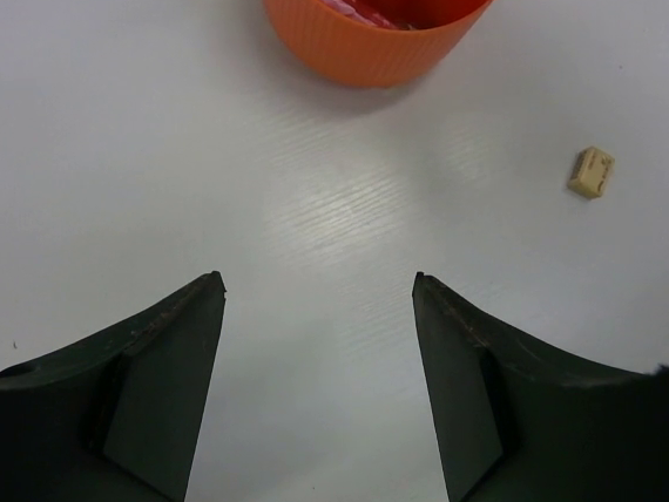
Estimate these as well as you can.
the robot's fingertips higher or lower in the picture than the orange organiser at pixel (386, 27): lower
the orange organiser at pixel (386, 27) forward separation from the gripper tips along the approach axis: 0.175 meters
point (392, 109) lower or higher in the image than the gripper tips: higher
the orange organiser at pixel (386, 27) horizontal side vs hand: right
